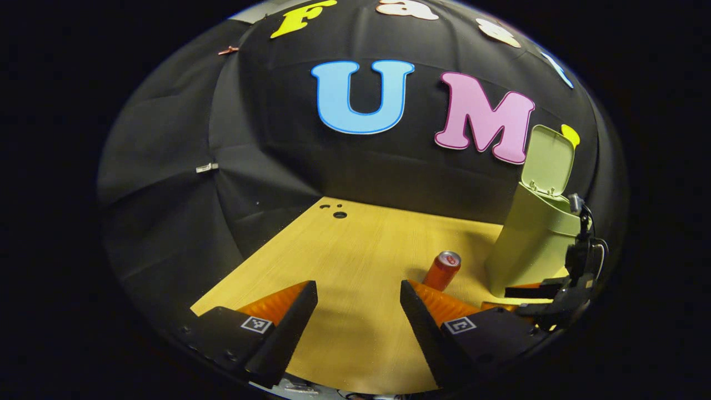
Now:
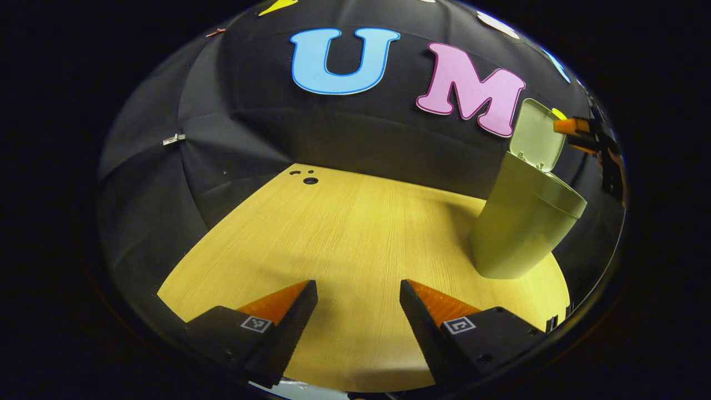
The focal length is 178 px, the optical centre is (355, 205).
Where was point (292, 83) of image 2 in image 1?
[319, 121]
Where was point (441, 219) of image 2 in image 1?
[461, 247]
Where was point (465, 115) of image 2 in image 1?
[481, 148]
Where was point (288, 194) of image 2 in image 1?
[319, 227]
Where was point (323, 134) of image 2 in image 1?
[351, 170]
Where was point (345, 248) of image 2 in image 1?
[373, 277]
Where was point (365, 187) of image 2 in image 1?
[391, 219]
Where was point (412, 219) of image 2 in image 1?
[433, 249]
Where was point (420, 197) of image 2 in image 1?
[441, 228]
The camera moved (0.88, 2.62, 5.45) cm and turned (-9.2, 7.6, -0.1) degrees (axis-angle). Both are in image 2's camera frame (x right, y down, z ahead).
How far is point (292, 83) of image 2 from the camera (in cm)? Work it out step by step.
Match in image 1: (319, 121)
Lens distortion: too large to triangulate
Depth: about 41.9 cm
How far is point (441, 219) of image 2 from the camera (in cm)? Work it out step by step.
Match in image 1: (461, 247)
Lens distortion: too large to triangulate
Depth: about 51.6 cm
